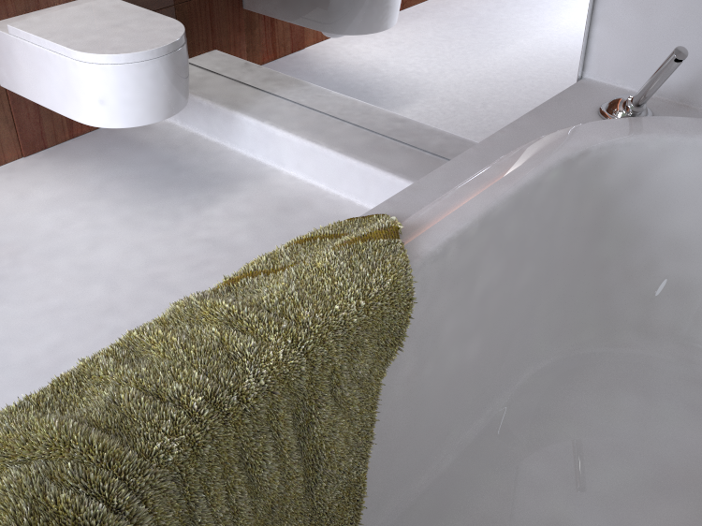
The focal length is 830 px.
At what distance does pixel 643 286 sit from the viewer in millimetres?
1664

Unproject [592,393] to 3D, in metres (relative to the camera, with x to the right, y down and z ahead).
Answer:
(0.46, 0.25, 1.57)

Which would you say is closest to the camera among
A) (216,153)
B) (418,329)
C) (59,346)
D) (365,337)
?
(365,337)

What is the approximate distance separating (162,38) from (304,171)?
1.77 feet

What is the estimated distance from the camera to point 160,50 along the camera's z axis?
6.77ft

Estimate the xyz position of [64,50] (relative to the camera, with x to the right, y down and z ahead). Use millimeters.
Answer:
(-708, -526, 2066)

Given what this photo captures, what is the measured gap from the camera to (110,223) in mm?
2210

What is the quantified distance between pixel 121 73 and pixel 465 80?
0.85 m

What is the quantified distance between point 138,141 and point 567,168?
1.54m

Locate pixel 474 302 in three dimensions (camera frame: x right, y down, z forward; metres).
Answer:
(0.21, 0.07, 1.39)

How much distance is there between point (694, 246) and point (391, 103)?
3.12 feet

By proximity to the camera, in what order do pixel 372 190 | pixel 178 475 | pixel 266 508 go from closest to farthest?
pixel 178 475 → pixel 266 508 → pixel 372 190

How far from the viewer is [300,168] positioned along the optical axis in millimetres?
2392

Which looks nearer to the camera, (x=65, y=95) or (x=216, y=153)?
(x=65, y=95)

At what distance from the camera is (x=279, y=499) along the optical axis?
105 centimetres

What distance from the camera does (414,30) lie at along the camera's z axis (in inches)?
82.9

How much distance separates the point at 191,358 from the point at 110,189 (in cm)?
148

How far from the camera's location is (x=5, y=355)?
1781mm

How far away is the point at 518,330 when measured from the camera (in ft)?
5.10

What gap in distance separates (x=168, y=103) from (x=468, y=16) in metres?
0.80

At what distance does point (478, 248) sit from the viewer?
1.34 m

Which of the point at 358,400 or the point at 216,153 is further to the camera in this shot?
the point at 216,153
